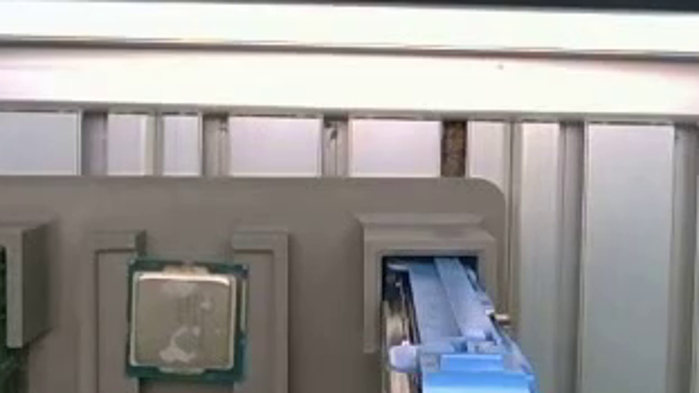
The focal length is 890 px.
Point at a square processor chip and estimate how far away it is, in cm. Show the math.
Position in the image: (185, 306)
Endpoints: (183, 378), (189, 263)
Size in pixels = sqrt((189 - 183)**2 + (378 - 263)**2) = 115 px
True size ~ 3.6 cm
Depth = focal length * true size / size in pixels = 890 * 3.6 / 115 = 27.9 cm
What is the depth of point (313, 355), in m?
0.290
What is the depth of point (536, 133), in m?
0.300
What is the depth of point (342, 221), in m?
0.291
